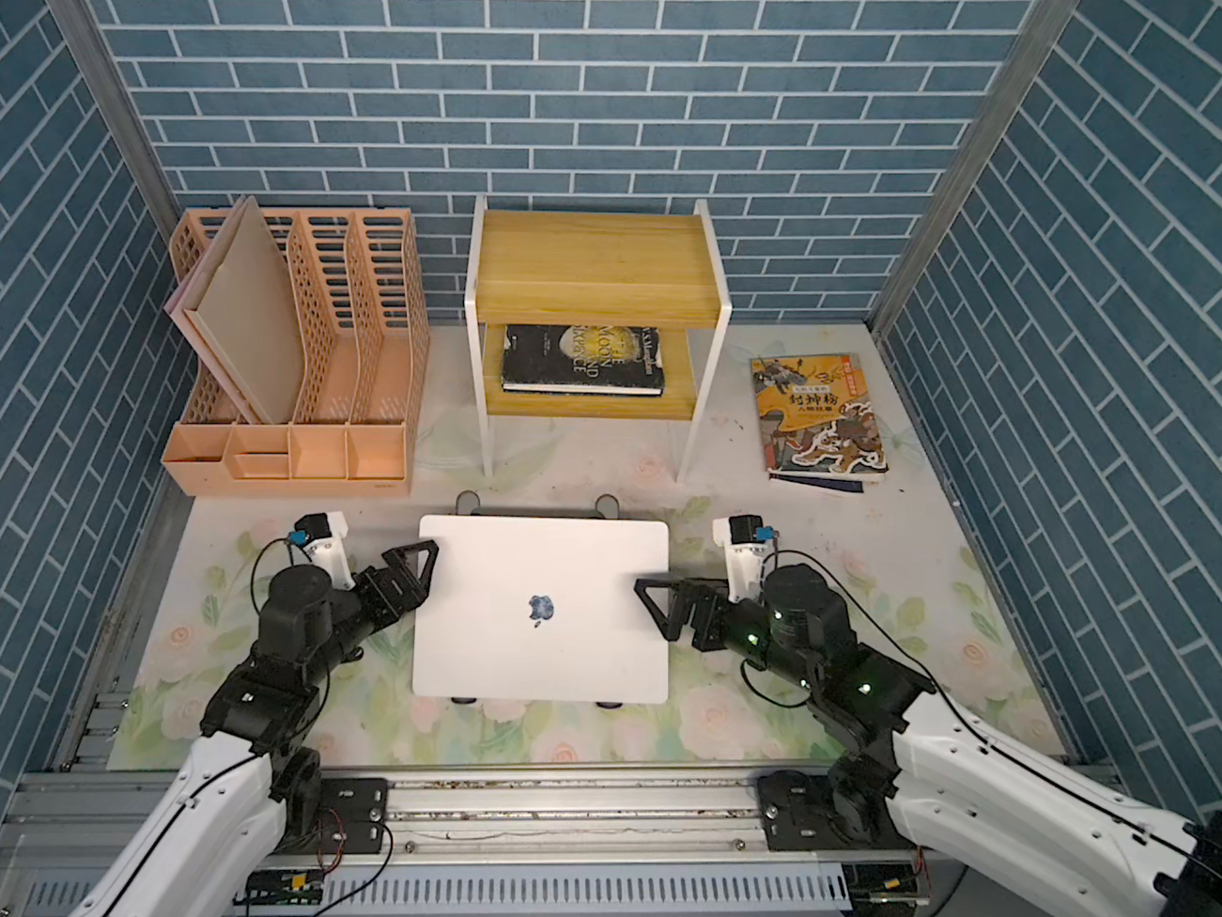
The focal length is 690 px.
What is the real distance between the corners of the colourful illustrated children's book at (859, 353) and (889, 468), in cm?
21.2
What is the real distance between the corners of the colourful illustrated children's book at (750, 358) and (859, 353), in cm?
17.4
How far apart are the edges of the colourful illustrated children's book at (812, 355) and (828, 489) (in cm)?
23.7
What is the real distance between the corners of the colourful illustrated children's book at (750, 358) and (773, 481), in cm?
23.3
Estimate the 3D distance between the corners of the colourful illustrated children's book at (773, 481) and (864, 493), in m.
0.132
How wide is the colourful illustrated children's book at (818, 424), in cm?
18.3
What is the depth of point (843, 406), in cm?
108.8
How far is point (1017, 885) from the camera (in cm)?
54.7
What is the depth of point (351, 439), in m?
0.988
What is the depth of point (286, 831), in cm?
64.7
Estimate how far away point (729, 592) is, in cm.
72.8
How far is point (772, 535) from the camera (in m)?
0.732
